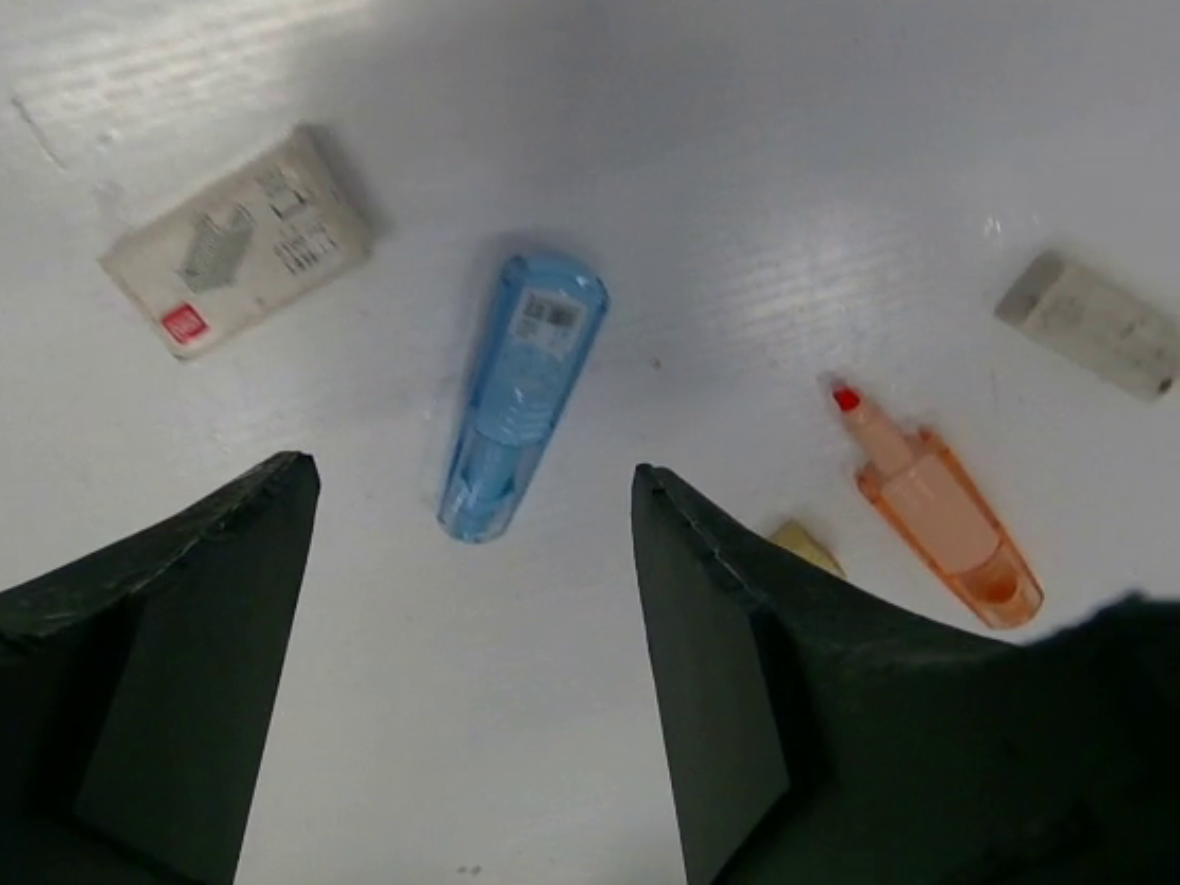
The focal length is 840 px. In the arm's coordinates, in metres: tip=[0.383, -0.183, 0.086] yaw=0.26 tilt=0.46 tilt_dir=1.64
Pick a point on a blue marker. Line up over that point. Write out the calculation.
Blue marker: pixel (551, 303)
Going straight down, the gripper lands at: (453, 330)
Offset right in the picture ≈ 0.023 m
Offset up in the picture ≈ 0.012 m
Picture right, in the arm's axes = (cos(yaw), sin(yaw)) = (cos(0.26), sin(0.26)) = (0.966, 0.257)
Picture up, in the arm's axes = (-sin(yaw), cos(yaw)) = (-0.257, 0.966)
Move = offset right × picture right + offset up × picture up = 0.023 × (0.966, 0.257) + 0.012 × (-0.257, 0.966) = (0.019, 0.018) m
Goal = tip + move = (0.383, -0.183) + (0.019, 0.018) = (0.402, -0.165) m
Distance to move = √(0.019² + 0.018²) = 0.026 m
Lined up to begin with (within 0.02 m)? 0.026 ≥ 0.02, so no
